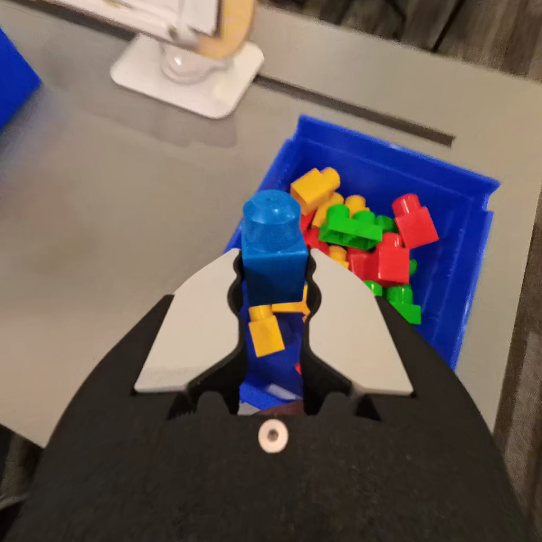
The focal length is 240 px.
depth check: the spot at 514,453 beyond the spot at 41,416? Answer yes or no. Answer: Yes
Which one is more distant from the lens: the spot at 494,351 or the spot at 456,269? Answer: spot at 494,351
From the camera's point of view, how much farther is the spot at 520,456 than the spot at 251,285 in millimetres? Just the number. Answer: 721
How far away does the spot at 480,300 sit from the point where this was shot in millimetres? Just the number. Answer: 301
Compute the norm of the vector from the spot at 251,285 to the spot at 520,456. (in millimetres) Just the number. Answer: 1335
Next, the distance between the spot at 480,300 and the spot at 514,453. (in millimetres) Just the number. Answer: 1031
